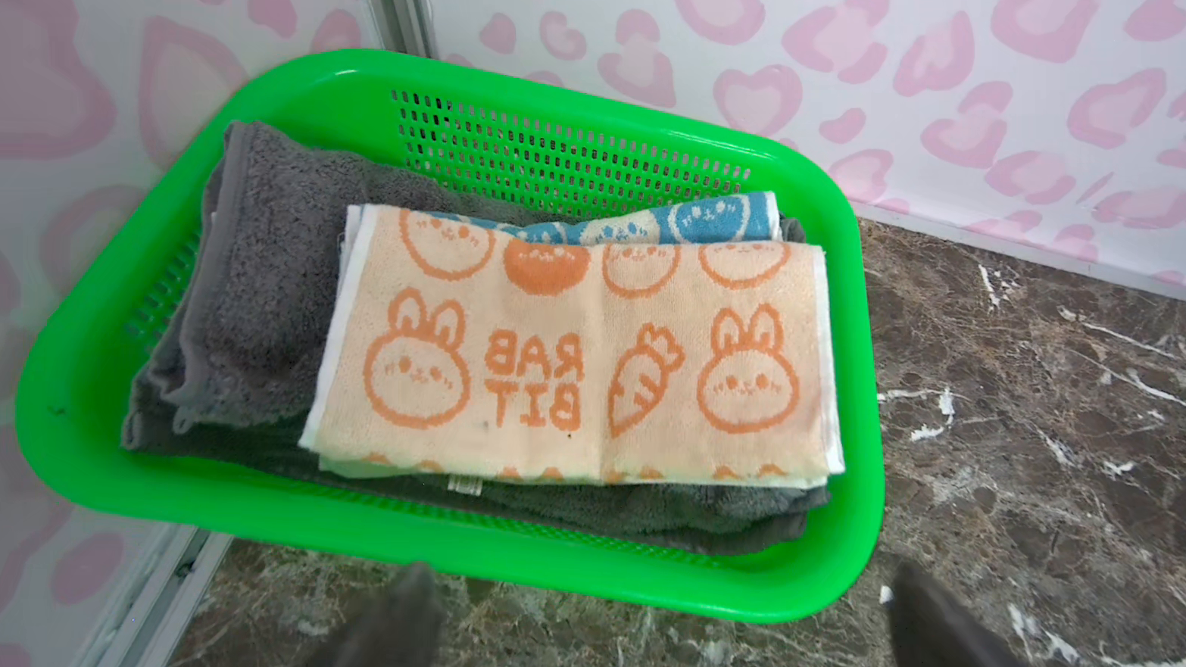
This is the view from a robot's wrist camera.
1. how wide would u say the orange-cream rabbit towel at column 543, row 363 is
[a] 17.7 inches
[b] 9.2 inches
[c] 4.8 inches
[c] 4.8 inches
2. What length does the orange-cream rabbit towel at column 543, row 363 have?
[a] 5.2 inches
[b] 15.7 inches
[c] 3.0 inches
[d] 9.0 inches
[d] 9.0 inches
3. Is the orange-cream rabbit towel at column 543, row 363 nearer to the camera than the green basket, or the other way round?
[a] the orange-cream rabbit towel
[b] the green basket
[a] the orange-cream rabbit towel
